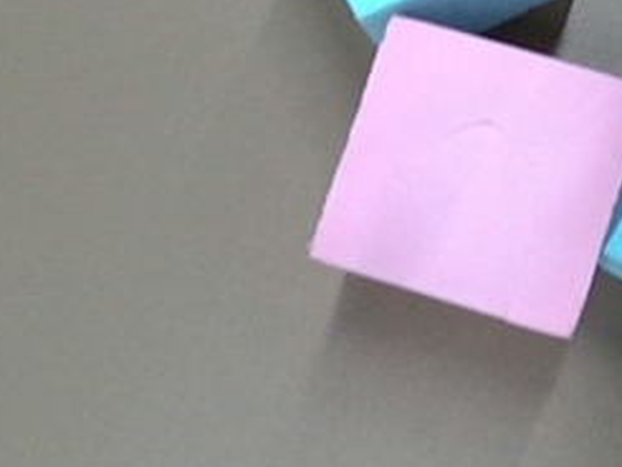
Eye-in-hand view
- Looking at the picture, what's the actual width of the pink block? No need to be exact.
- Around 6 centimetres.
